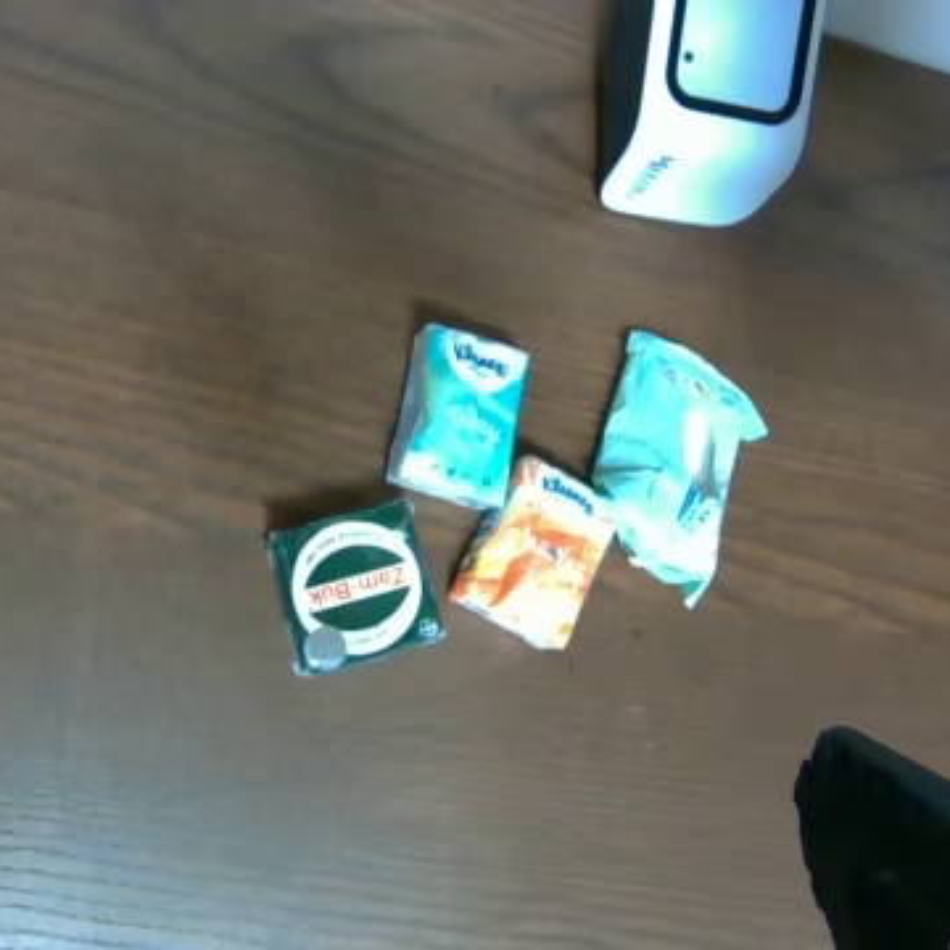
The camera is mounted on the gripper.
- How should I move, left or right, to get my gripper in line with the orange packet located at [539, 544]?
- The orange packet located at [539, 544]? right.
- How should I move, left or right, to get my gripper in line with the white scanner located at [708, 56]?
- The white scanner located at [708, 56]? right.
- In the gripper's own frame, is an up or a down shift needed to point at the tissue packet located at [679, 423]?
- The gripper should go down.
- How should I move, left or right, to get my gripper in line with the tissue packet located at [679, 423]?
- The tissue packet located at [679, 423]? right.
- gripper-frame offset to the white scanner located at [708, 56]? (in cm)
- Move the gripper 15.4 centimetres right, 7.4 centimetres up and 37.6 centimetres forward.
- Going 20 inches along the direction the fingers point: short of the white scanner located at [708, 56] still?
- no
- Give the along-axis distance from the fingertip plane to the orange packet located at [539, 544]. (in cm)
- 25.4 centimetres forward.
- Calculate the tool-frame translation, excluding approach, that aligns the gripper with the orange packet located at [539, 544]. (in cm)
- Shift 7.0 centimetres right and 12.0 centimetres down.
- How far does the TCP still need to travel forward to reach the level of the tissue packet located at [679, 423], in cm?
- 29.9 centimetres ahead.
